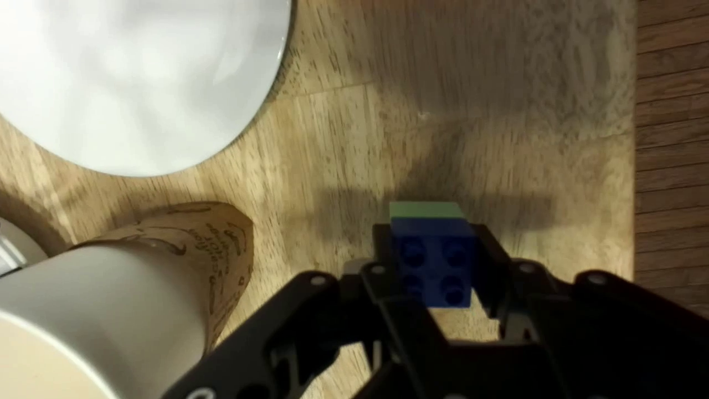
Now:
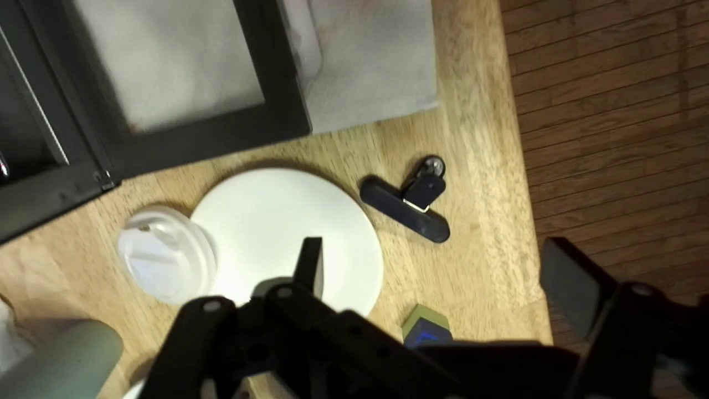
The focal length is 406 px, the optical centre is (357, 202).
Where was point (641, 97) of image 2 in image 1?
out of view
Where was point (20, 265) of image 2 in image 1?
out of view
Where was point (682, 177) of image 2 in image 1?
out of view
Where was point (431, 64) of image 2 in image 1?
out of view
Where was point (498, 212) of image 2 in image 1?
out of view
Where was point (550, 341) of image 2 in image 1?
[629, 229]
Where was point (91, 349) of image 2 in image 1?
out of view
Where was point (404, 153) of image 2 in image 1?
out of view
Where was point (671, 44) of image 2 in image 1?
out of view
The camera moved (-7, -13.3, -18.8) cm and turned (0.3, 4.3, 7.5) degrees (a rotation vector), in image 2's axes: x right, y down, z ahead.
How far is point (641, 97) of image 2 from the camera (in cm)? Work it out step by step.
In image 1: out of view, so can't triangulate
Estimated depth ≈ 118.8 cm
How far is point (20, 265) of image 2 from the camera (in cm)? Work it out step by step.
In image 1: out of view, so can't triangulate
Estimated depth ≈ 38.6 cm
